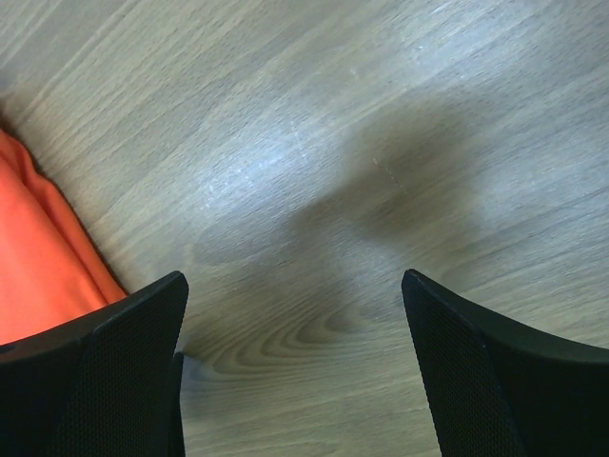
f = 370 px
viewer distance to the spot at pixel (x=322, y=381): 21.7 cm
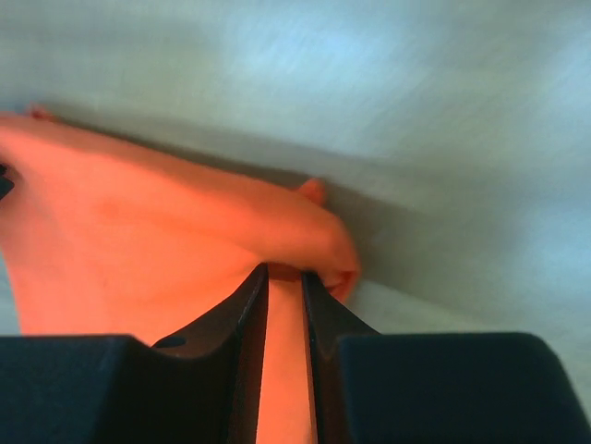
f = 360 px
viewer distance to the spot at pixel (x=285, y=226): 13.5 cm
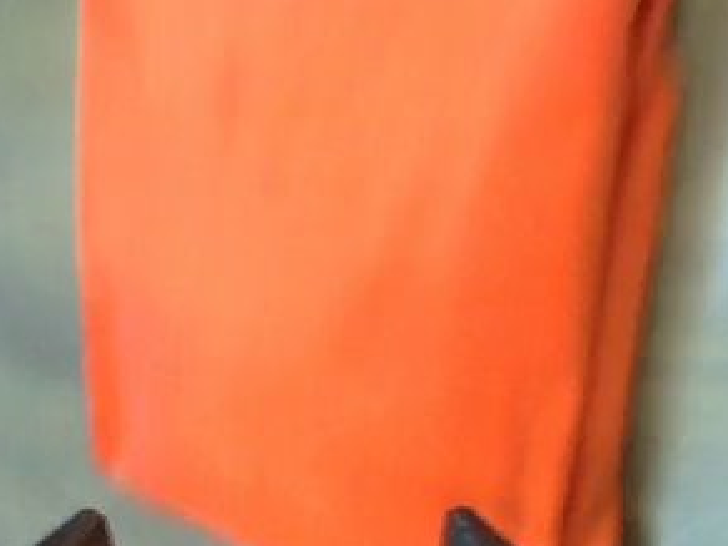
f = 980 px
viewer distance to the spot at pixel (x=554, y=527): 20.3 cm
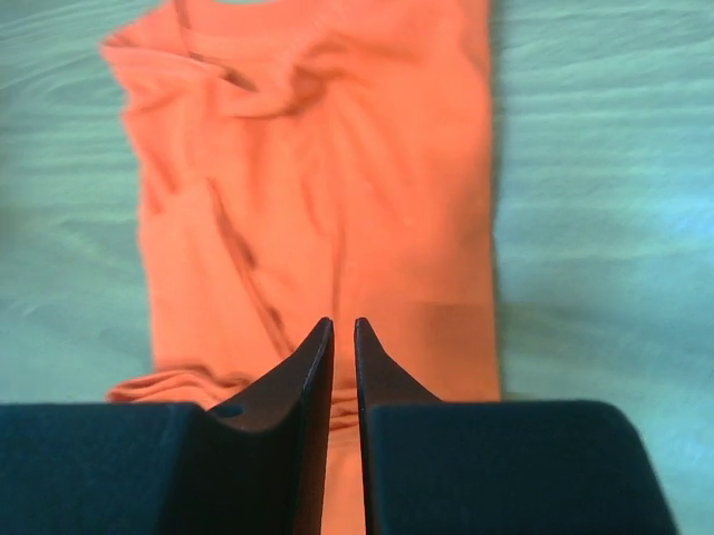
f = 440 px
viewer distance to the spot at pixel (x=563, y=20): 16.3 cm
